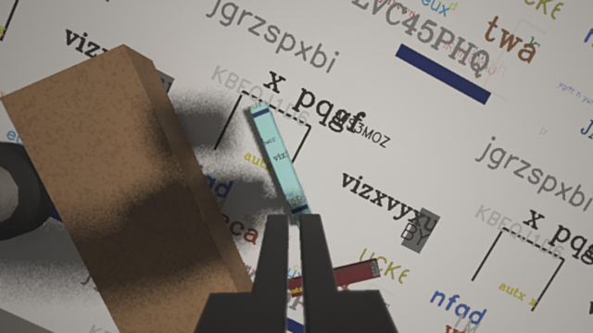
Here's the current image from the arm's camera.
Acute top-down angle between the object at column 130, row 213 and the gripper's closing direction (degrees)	68
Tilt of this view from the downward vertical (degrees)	5
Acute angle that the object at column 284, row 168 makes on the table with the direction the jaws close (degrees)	69
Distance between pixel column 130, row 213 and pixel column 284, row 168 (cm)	12.9
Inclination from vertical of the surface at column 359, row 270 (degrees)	90
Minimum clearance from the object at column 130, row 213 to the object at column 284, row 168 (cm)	6.7
